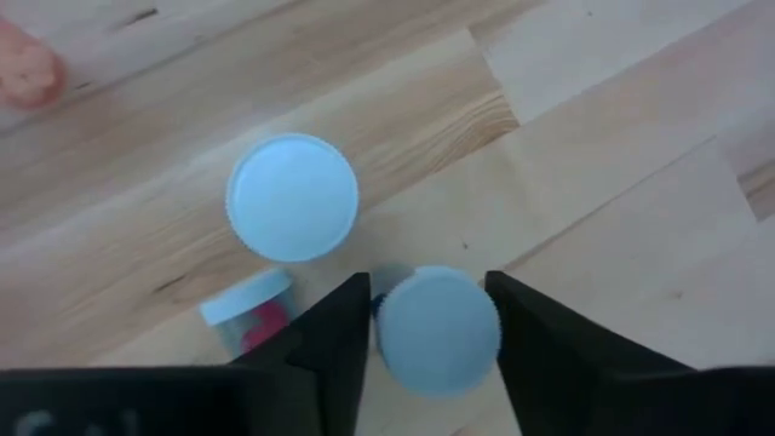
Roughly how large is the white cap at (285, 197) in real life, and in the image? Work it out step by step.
True size ≈ 2.5 cm
Endpoints: (227, 197), (357, 197)
Apparent size = 357 - 227 = 130 px
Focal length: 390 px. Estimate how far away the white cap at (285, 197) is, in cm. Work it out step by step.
Distance from the camera = focal length · true size / apparent size = 390 · 2.5 / 130 = 7.5 cm
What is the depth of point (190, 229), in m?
0.131
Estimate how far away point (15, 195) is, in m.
0.123
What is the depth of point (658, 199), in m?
0.162
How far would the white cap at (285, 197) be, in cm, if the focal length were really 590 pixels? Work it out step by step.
Distance from the camera = focal length · true size / apparent size = 590 · 2.5 / 130 = 11.3 cm
